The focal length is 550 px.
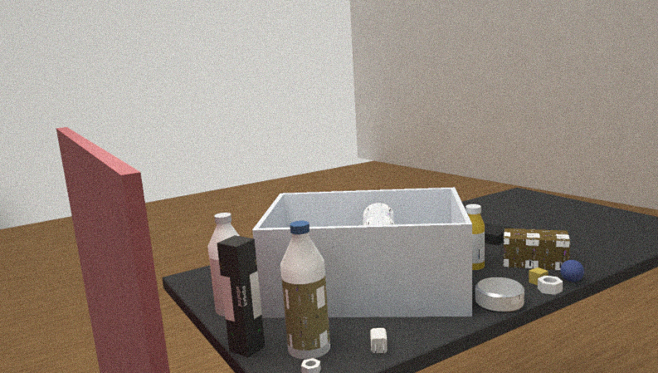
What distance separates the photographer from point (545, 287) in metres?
1.042

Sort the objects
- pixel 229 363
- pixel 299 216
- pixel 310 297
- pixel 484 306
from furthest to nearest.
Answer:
pixel 299 216 > pixel 484 306 > pixel 229 363 > pixel 310 297

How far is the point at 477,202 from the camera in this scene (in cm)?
168.2

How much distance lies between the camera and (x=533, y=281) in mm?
1088

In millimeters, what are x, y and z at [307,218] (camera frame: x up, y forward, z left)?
(-72, 1230, 48)

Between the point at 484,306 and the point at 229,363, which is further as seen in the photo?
the point at 484,306

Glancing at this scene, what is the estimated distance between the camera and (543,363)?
222.3 cm

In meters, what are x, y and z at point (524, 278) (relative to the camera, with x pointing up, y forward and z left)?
(-0.186, 1.117, -0.395)

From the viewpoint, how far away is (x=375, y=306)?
99.0 centimetres

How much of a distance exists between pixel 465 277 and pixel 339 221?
0.349 metres

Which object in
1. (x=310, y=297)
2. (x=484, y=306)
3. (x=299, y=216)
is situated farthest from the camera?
(x=299, y=216)

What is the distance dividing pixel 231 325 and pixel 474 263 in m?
0.547

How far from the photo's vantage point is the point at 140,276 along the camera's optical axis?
603mm

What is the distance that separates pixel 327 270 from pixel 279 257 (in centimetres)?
8.9

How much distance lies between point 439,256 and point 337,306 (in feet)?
0.670

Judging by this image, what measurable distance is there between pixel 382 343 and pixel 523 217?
79.8 centimetres

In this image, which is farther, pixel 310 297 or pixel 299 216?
pixel 299 216

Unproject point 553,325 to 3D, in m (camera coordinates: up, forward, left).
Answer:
(-0.631, 2.518, -1.020)

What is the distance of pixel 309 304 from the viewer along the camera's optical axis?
85.0cm

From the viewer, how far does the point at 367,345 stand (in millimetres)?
901

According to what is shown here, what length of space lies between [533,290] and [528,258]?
0.371 feet

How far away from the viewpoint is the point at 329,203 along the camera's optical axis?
1217 millimetres
